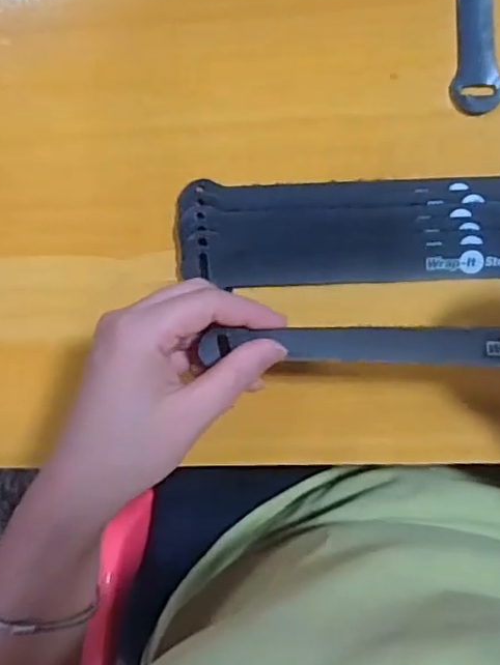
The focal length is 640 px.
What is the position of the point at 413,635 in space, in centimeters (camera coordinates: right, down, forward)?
(5.6, 9.9, 22.6)

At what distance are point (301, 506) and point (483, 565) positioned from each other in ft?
0.412

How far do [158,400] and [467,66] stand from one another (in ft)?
0.802

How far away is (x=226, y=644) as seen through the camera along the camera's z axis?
0.229m

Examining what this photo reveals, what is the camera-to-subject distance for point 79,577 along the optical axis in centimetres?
31.4

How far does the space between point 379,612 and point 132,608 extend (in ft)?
0.853

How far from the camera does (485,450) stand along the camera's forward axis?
352mm

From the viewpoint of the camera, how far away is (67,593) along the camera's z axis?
309 millimetres

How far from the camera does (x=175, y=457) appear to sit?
0.296 m

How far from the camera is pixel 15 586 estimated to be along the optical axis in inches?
11.81

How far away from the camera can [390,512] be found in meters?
0.377

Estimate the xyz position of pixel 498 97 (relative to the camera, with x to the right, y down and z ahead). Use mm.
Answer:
(139, -132, 330)

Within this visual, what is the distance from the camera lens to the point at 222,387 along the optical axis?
0.298 metres

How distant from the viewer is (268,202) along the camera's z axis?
0.358m

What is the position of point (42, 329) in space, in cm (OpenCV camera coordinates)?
(-12.8, -0.6, 41.3)
